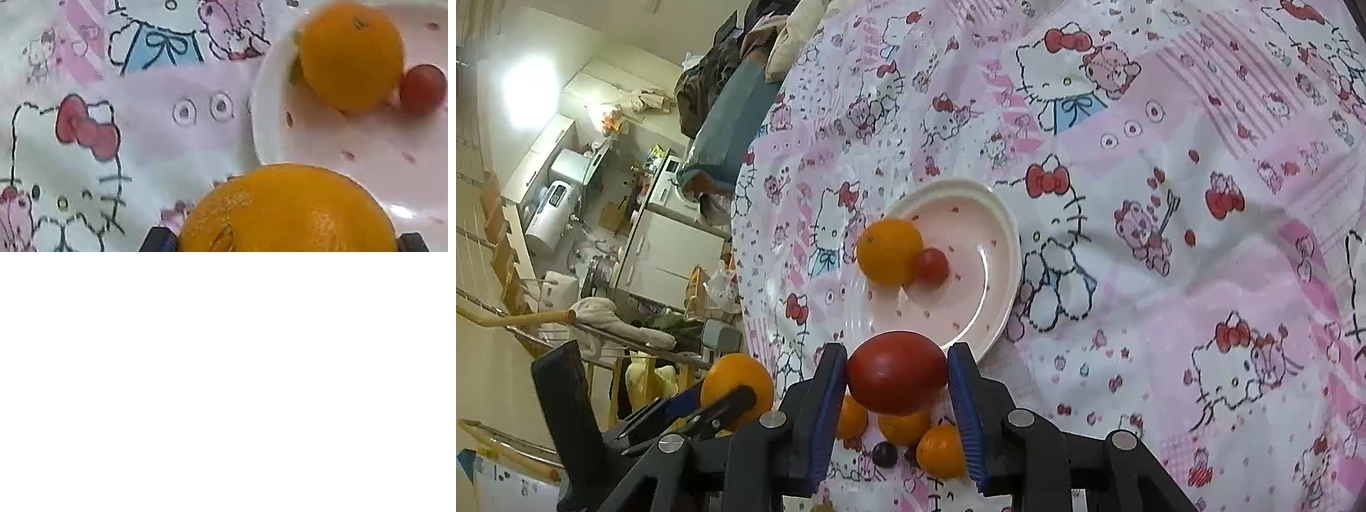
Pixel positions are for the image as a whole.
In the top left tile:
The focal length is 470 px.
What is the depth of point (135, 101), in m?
0.269
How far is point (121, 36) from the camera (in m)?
0.289
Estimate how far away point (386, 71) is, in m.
0.259
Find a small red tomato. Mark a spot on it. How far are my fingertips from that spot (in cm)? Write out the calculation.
Where the fingertips would meet: pixel (283, 244), depth ≈ 13.1 cm
Small red tomato: pixel (422, 89), depth ≈ 26.9 cm
Forward = object depth - fingertip depth = 26.9 - 13.1 = 13.8 cm
Right of the fingertips ≈ 8.2 cm
Down from the fingertips ≈ -5.5 cm
Straight-line distance = √(forward² + right² + down²) = √(13.8² + 8.2² + (-5.5)²) = 17.0 cm
